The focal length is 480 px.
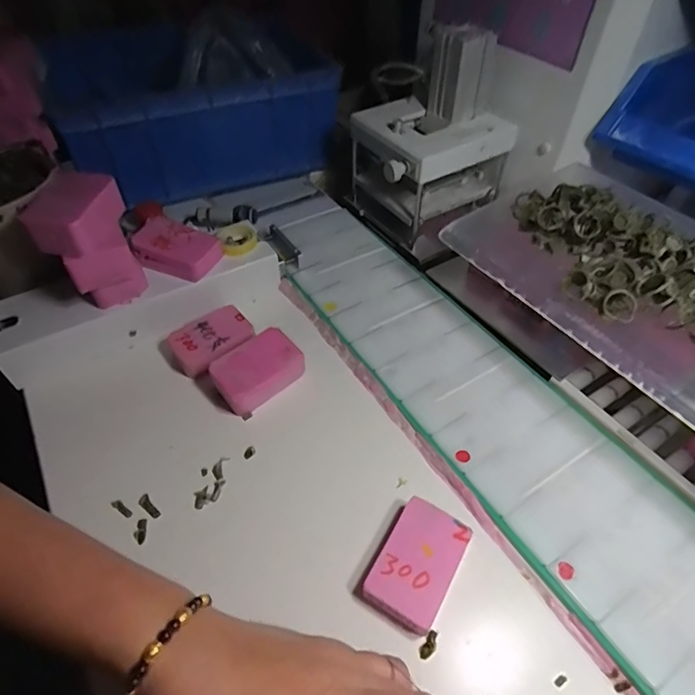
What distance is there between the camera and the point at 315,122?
0.613m

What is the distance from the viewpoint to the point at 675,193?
23.04 inches

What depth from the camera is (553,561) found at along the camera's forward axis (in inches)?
12.22

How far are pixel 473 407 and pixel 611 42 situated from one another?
33.7cm

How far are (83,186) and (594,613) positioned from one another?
46.2 cm

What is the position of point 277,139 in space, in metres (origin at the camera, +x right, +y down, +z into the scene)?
(-0.090, -0.266, 0.605)

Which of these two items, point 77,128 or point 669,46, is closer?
point 669,46

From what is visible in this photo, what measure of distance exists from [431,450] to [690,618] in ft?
0.594

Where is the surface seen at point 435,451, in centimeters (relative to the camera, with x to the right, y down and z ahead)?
(6.7, 8.0, 36.6)

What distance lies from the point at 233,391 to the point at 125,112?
1.110ft

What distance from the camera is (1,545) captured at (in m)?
0.235

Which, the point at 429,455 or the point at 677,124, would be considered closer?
the point at 429,455

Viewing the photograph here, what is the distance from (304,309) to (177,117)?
0.272 m

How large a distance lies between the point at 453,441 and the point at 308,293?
0.209 metres

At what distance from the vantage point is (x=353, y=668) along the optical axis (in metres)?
0.234

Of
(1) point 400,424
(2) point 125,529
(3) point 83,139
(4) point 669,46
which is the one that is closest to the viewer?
(2) point 125,529

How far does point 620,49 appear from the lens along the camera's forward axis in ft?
1.367

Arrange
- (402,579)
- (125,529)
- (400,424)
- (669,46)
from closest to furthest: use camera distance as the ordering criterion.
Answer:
(402,579) < (125,529) < (400,424) < (669,46)

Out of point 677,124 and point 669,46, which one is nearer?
point 669,46

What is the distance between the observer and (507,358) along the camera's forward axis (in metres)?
0.425

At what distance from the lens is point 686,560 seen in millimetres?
310

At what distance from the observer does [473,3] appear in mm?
501

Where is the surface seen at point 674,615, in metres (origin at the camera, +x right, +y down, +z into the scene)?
(0.196, 0.161, 0.289)
